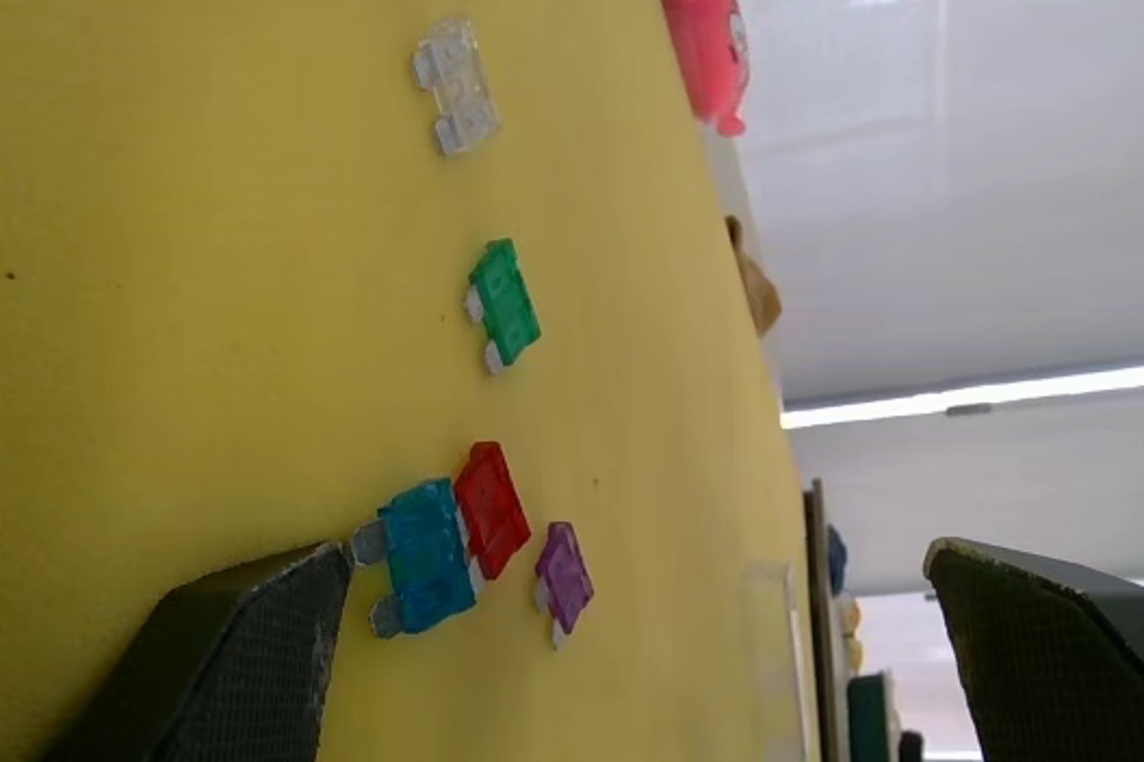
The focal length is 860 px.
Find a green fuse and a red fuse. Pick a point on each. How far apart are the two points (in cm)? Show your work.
Green fuse: at (503, 301), depth ~ 15.4 cm
Red fuse: at (495, 509), depth ~ 14.0 cm
Gap in the image plane ~ 3.7 cm
Depth gap = 15.4 - 14.0 = 1.4 cm
Total distance = sqrt(gap in the image plane**2 + depth gap**2) = sqrt(3.7**2 + 1.4**2) = 4.0 cm
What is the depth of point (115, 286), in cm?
7.6
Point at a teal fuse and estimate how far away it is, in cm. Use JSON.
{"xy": [423, 555], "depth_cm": 11.5}
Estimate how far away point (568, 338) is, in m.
0.199
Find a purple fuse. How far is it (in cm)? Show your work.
Pixel: (562, 574)
Opposite edges: (564, 522), (564, 641)
Apparent span = 641 - 522 = 119 px
Real span ~ 2.3 cm
Depth = focal length * real span / apparent span = 860 * 2.3 / 119 = 16.6 cm
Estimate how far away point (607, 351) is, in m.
0.228
